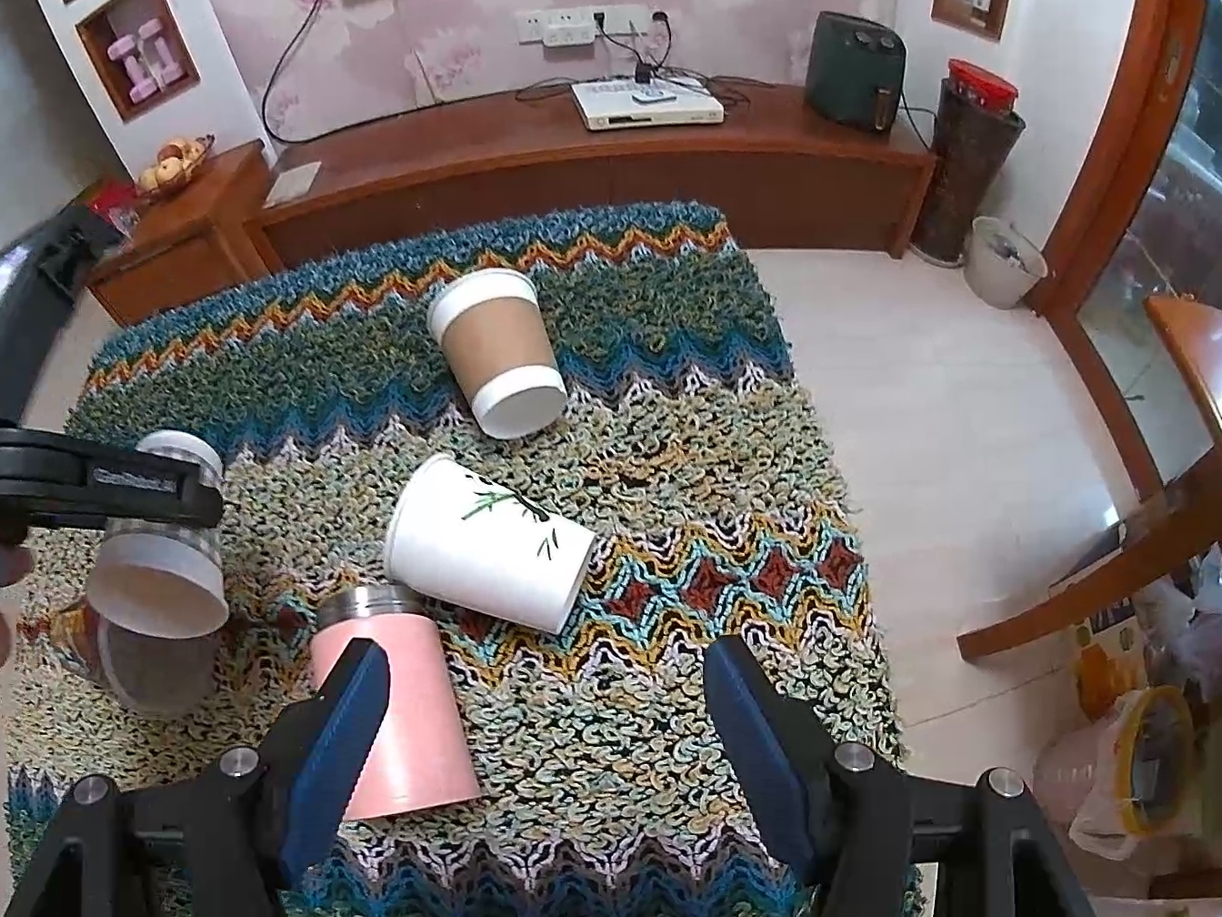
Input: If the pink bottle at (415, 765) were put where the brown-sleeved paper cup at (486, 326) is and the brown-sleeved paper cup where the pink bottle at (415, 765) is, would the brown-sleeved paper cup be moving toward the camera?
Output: yes
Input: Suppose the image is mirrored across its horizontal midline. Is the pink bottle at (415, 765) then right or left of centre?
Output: left
